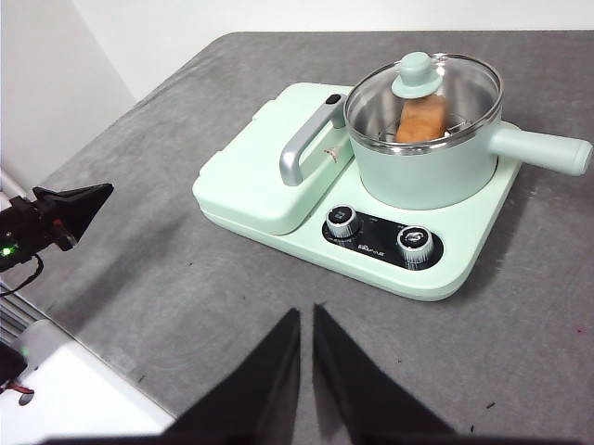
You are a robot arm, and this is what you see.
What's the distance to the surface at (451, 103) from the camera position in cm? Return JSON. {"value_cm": 44.1}
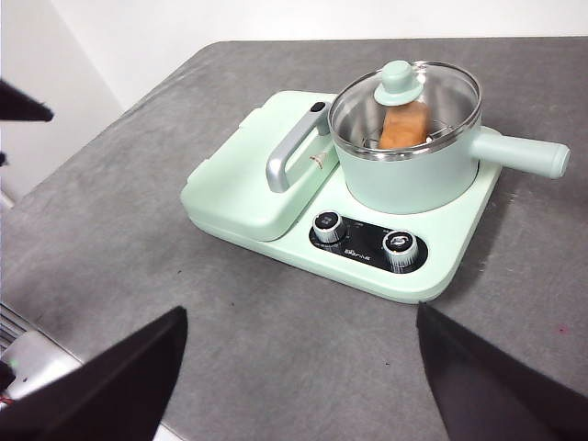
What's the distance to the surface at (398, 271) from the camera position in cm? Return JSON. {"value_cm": 40.8}
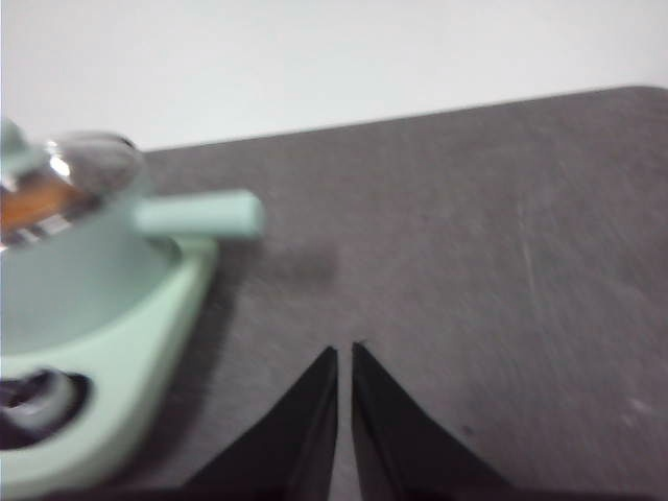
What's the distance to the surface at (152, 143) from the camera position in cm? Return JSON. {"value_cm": 73.7}
